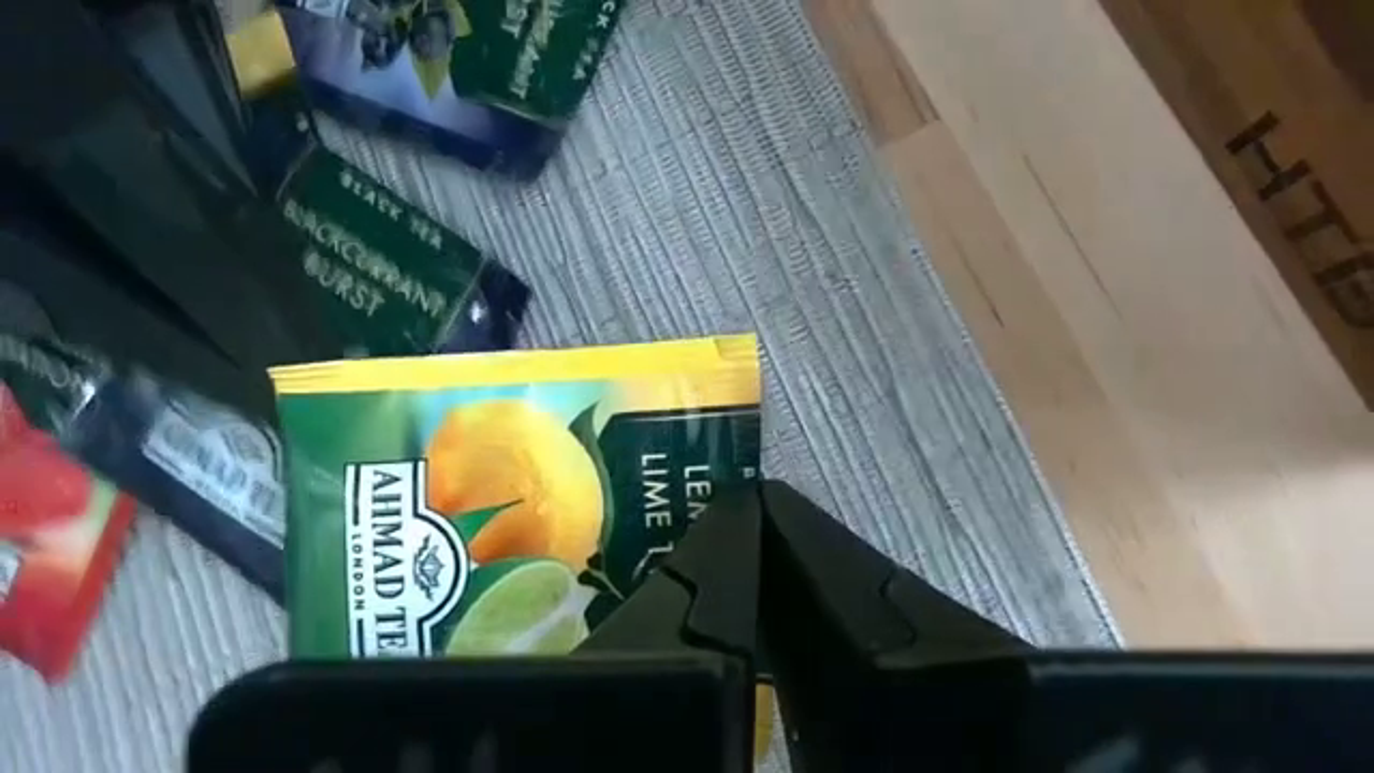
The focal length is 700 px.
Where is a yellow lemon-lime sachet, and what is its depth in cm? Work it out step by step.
Pixel: (503, 475)
Edge pixels: (288, 517), (721, 489)
Apparent size = √((721 - 288)² + (517 - 489)²) = 434 px
Real size ≈ 6.6 cm
Depth = focal length × real size / apparent size = 700 × 6.6 / 434 = 10.6 cm
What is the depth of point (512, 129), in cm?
11.4
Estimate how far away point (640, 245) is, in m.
0.11
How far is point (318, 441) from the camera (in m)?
0.10
